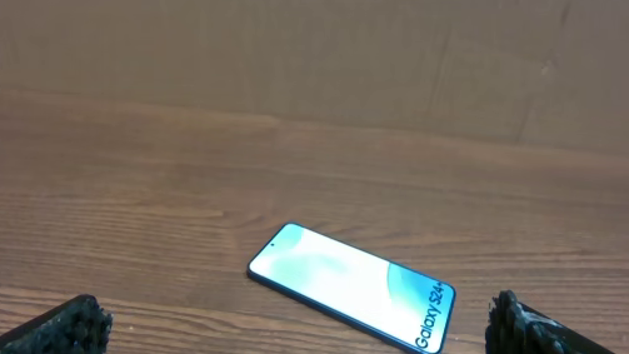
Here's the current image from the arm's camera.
Estimate the real-world distance between the brown cardboard wall located at (301,35) and pixel (392,8).
around 12.6 centimetres

Along the viewing direction, how far away is pixel (524,75)?
around 58.4 centimetres

camera to the brown cardboard wall located at (301,35) distance pls
around 56.5 centimetres

Guess how far pixel (30,312) is from the lens.
around 28.2 centimetres

Report the depth value at pixel (457,279).
around 35.6 centimetres

Need depth of pixel (404,349) from the camera.
around 28.7 centimetres

